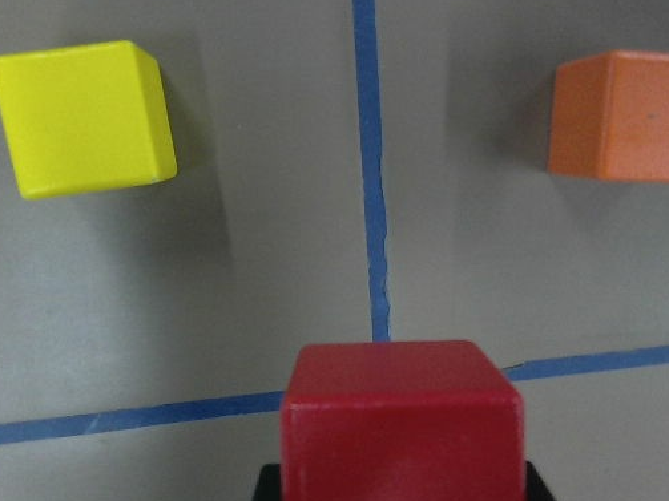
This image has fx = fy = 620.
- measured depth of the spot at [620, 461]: 12.5 in.
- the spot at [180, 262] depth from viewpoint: 11.0 in.
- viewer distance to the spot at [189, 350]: 11.3 in.
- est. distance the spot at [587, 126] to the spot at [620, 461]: 7.2 in.
